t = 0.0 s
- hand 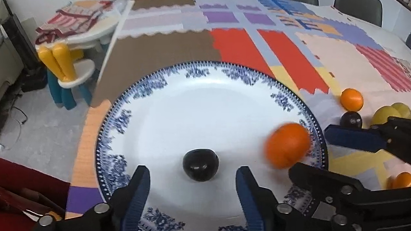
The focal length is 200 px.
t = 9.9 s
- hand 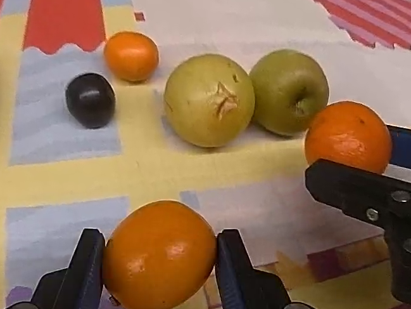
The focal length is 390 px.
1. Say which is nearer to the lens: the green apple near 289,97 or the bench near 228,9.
the green apple
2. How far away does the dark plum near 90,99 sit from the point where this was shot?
20.7 centimetres
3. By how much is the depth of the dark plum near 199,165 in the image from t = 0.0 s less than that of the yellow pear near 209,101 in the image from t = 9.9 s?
3.9 centimetres
